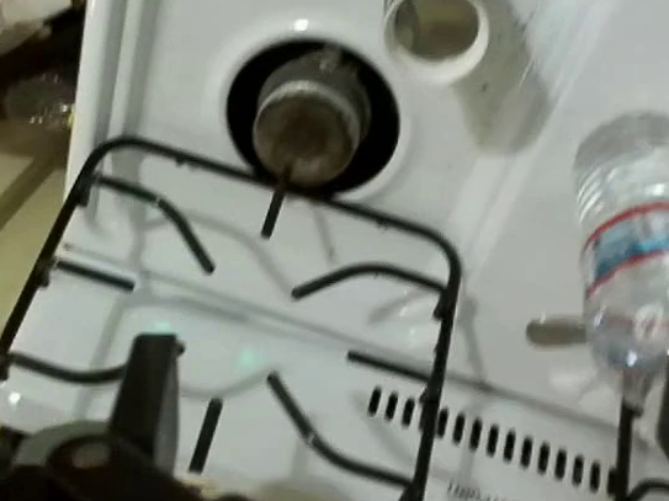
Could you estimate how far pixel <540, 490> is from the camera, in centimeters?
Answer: roughly 55.6 cm
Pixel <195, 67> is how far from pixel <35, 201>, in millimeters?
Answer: roughly 320 mm
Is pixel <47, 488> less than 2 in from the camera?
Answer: no
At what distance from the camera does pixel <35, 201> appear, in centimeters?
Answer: roughly 77.3 cm
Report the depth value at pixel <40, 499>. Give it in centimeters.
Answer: roughly 10.9 cm
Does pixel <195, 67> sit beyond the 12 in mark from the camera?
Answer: yes
